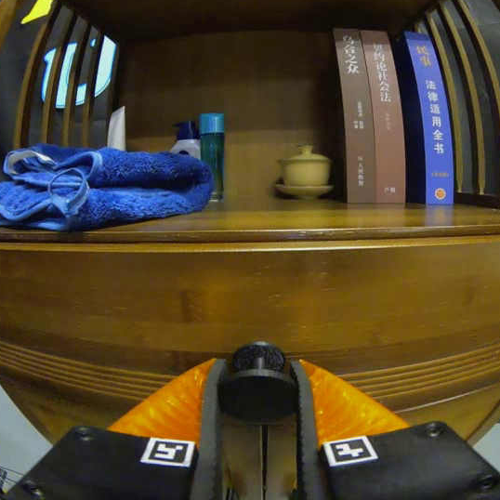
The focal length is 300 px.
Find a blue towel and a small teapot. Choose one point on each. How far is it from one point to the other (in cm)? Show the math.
Blue towel: pixel (82, 198), depth ≈ 15.2 cm
Small teapot: pixel (305, 167), depth ≈ 39.5 cm
Offset in the image plane ≈ 18.1 cm
Depth offset = 39.5 - 15.2 = 24.3 cm
Straight-line distance = √(offset in the image plane² + depth offset²) = √(18.1² + 24.3²) = 30.3 cm
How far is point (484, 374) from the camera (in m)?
0.15
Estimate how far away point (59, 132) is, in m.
0.32
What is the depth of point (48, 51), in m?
0.24
